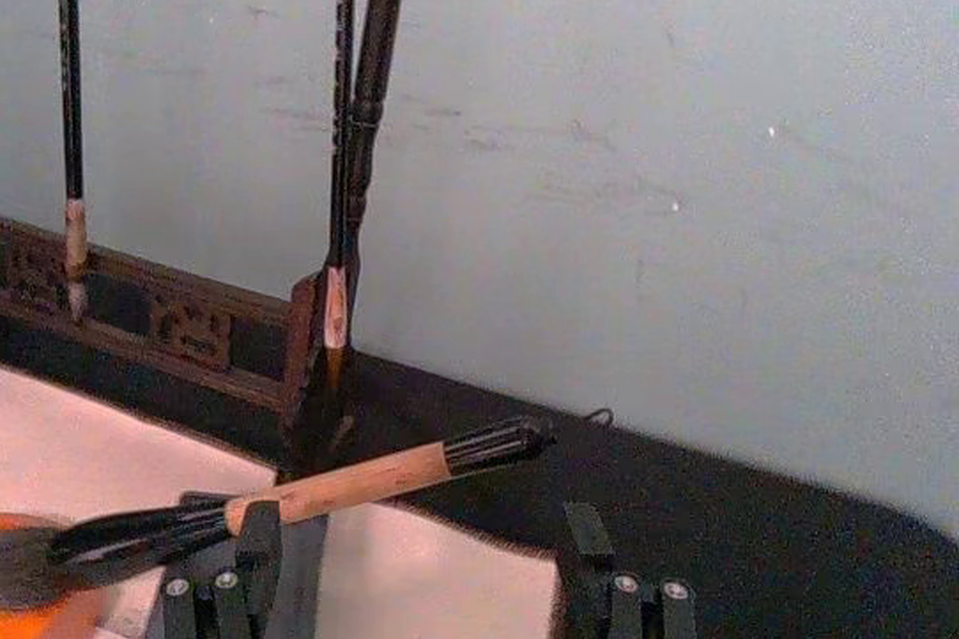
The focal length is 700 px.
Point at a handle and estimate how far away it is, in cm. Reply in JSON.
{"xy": [517, 439], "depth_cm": 22.2}
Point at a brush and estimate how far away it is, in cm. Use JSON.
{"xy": [25, 567], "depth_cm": 25.5}
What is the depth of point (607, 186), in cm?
42.0
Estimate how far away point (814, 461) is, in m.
0.44
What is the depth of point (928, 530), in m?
0.41
